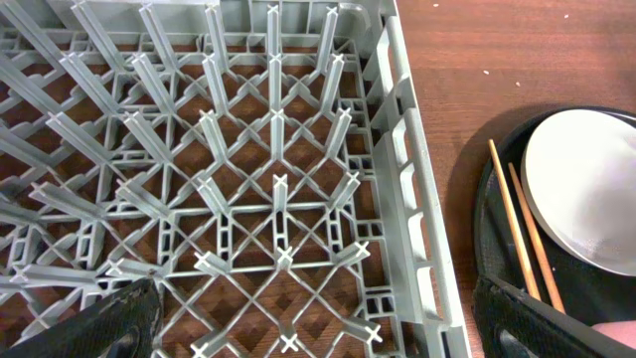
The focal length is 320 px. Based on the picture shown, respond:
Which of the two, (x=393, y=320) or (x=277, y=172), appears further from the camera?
(x=277, y=172)

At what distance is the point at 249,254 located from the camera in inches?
11.47

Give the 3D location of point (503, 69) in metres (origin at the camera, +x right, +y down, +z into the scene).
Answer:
(0.241, -0.144, 0.418)

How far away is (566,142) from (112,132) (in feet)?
1.65

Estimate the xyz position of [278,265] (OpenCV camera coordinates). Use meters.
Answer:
(-0.034, 0.073, 0.275)

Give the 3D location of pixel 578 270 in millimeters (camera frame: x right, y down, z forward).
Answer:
(269, 95, 331)

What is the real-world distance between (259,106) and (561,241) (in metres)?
0.34

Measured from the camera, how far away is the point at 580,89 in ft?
1.39

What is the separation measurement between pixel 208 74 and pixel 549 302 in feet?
1.27

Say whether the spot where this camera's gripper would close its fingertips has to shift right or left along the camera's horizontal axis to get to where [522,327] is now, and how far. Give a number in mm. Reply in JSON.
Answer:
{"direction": "right", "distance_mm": 48}

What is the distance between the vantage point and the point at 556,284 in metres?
0.32

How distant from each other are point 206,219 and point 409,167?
186 millimetres

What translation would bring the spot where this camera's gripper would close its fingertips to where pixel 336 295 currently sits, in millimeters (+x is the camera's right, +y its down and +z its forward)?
(17, 71, 196)

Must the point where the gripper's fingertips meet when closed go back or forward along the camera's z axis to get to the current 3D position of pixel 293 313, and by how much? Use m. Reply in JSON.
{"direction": "forward", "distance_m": 0.187}

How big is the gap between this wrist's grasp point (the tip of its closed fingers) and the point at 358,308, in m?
0.21

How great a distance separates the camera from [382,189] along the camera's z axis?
314 millimetres

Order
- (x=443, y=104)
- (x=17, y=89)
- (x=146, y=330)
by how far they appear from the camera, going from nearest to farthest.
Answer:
(x=146, y=330) < (x=17, y=89) < (x=443, y=104)

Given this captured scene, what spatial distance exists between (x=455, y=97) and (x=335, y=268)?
0.840 ft

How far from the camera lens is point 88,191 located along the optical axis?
0.955 ft

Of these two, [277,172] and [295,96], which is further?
[295,96]

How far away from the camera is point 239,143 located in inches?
12.65

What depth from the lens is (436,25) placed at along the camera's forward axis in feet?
1.41

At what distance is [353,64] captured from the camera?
37.5 cm

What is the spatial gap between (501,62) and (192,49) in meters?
0.39

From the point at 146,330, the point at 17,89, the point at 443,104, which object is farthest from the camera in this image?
the point at 443,104

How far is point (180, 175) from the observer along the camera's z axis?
0.30m

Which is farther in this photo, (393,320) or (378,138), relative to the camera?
(378,138)
